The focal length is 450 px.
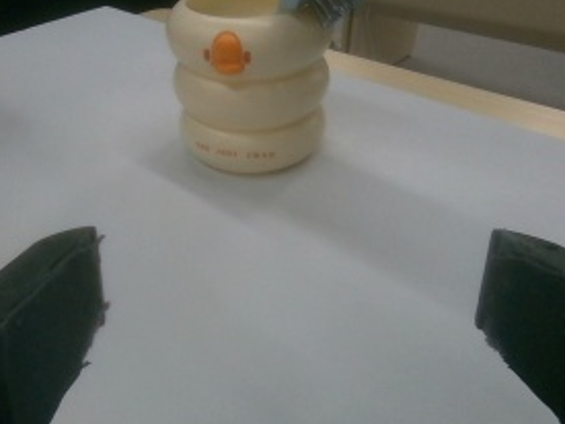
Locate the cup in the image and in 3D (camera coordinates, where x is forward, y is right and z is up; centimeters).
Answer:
(251, 79), at (25.7, -1.8, 7.6)

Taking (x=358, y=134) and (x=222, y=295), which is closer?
(x=222, y=295)

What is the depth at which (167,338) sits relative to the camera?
0.663 feet

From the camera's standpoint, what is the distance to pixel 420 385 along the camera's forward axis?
0.190m

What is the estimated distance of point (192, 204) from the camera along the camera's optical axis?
27.7cm

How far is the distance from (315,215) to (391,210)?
47mm

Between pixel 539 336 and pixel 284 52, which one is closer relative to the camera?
pixel 539 336

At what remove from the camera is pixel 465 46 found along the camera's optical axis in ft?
6.956

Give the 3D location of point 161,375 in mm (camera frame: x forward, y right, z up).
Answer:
(188, -52, -71)

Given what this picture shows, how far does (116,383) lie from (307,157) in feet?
0.645

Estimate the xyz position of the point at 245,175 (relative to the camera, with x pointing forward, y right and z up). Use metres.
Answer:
(0.301, -0.025, 0.024)

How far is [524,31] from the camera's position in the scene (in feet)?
4.793

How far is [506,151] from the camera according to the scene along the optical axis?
0.332 meters

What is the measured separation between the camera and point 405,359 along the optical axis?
0.200m

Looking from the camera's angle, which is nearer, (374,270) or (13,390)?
(13,390)

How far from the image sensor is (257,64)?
0.815 feet

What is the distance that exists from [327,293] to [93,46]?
0.414 m

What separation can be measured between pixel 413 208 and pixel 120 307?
0.180 metres
